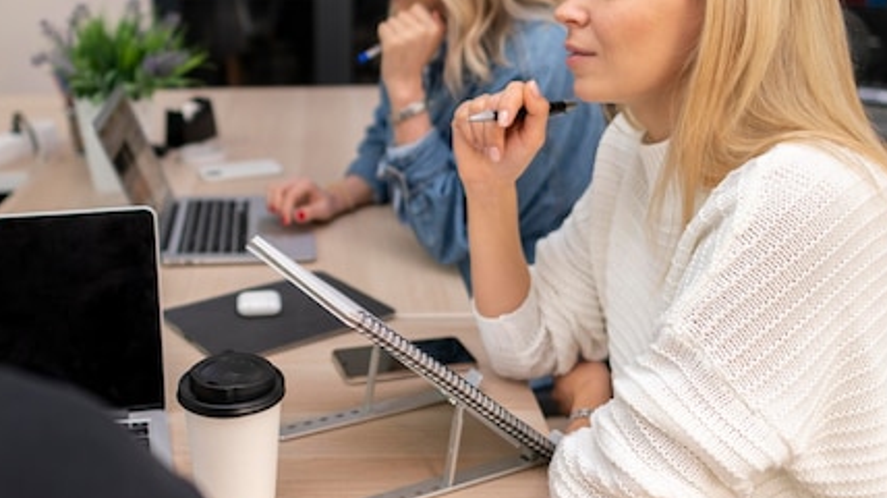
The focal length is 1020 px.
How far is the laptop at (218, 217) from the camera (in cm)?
175.2
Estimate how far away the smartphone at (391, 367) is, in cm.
124.6
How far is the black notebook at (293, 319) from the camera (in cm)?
135.6
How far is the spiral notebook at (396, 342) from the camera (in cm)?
92.7
